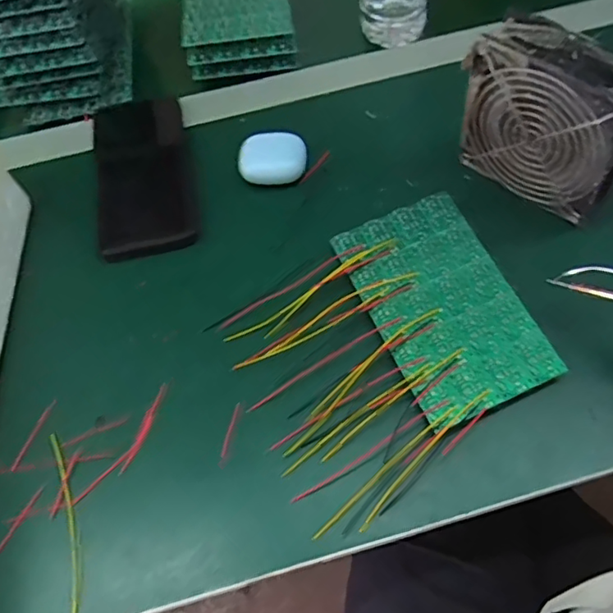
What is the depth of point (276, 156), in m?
0.471
